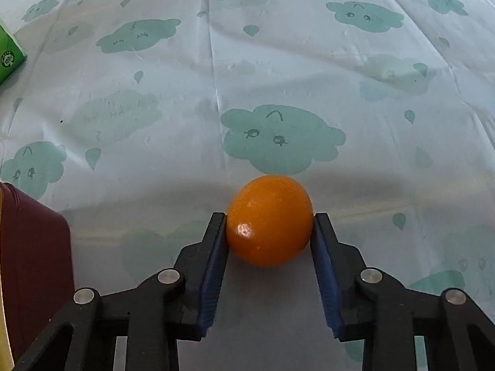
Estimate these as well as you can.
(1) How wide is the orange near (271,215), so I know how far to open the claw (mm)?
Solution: 34 mm wide.
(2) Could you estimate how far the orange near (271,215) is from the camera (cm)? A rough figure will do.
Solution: It's roughly 10 cm from the lens.
